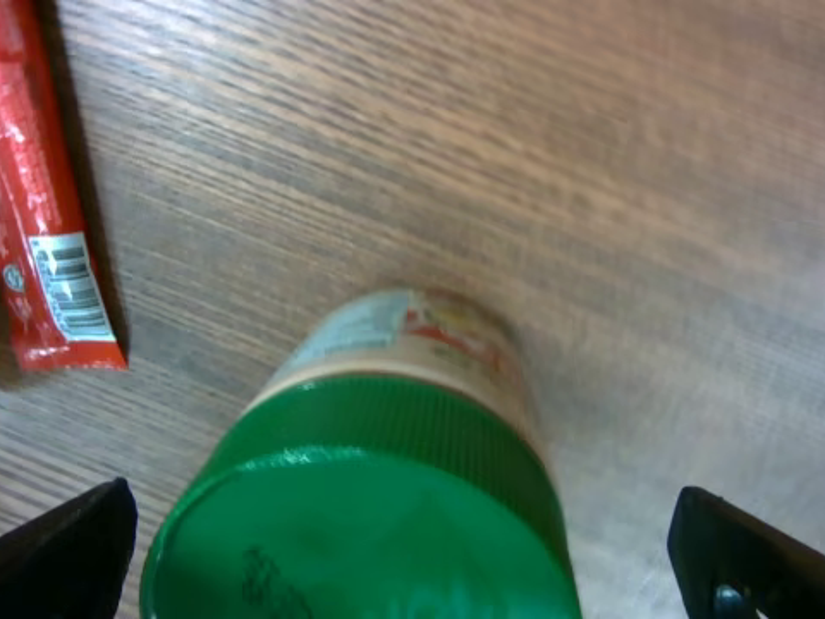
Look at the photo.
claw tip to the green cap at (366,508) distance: 0.025 m
